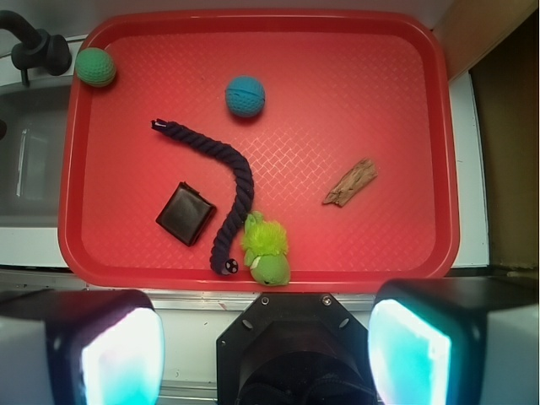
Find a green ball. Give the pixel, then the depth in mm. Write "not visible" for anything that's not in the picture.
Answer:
(96, 66), 278 mm
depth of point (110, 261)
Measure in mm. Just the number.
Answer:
285
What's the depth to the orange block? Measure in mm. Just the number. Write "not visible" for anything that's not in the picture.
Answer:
not visible
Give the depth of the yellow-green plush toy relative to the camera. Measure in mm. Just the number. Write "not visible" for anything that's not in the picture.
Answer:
253
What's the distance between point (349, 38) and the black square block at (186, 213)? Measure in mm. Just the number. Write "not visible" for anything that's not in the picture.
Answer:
265
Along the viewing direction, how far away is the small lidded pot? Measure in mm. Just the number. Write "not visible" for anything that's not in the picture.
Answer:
not visible
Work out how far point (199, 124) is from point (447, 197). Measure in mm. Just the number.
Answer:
267
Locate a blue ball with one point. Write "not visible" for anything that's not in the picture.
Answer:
(245, 96)
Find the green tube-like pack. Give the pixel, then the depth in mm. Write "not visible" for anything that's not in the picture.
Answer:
not visible
